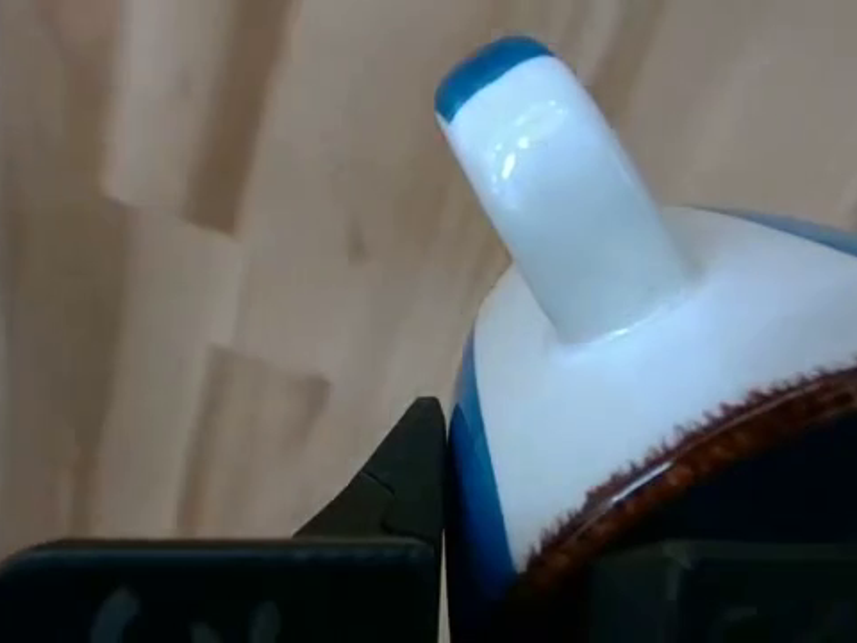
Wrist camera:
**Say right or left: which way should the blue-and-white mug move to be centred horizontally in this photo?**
left

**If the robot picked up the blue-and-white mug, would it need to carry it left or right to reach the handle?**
left

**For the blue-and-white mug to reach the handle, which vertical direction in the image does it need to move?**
up

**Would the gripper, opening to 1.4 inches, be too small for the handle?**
no

